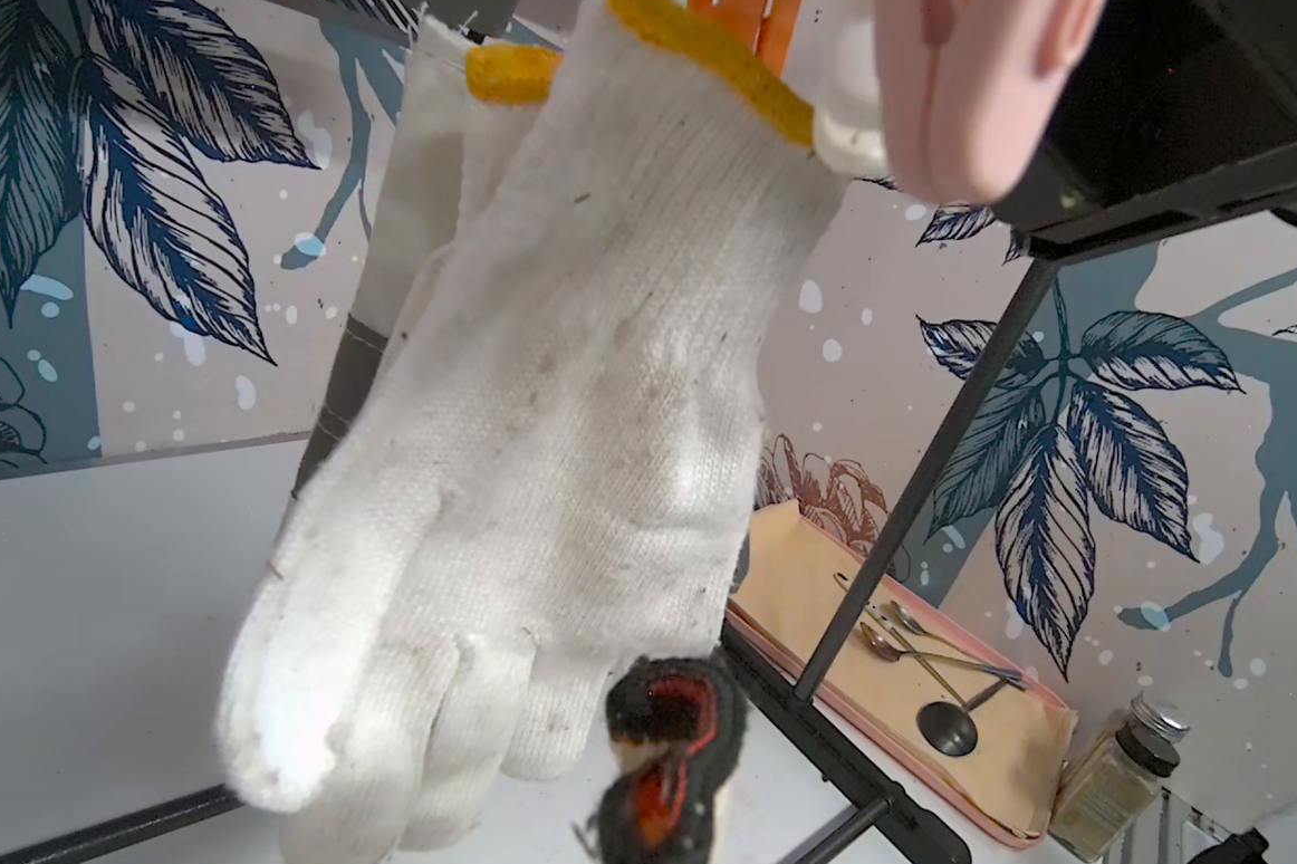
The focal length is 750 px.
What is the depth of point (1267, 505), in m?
0.66
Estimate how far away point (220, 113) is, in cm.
55.1
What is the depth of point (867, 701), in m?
0.66
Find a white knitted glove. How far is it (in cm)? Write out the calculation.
Pixel: (554, 420)
Edges: (376, 373), (751, 504)
Size in pixels = sqrt((751 - 376)**2 + (504 - 373)**2) = 397 px
Physical size ~ 9.4 cm
Distance = focal length * physical size / size in pixels = 750 * 9.4 / 397 = 17.8 cm
